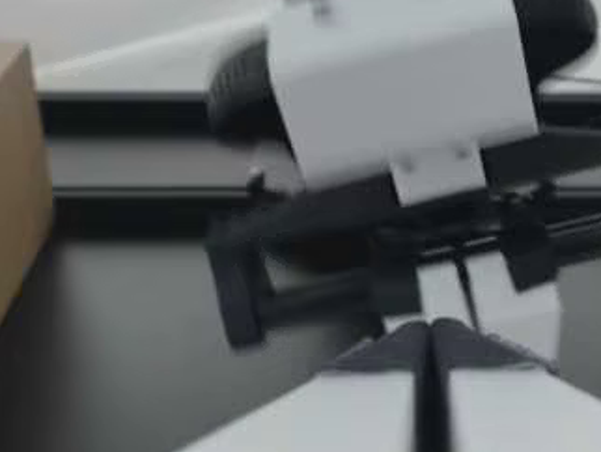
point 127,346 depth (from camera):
26.2 inches
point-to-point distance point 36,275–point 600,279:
13.3 inches
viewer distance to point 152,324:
26.9 inches
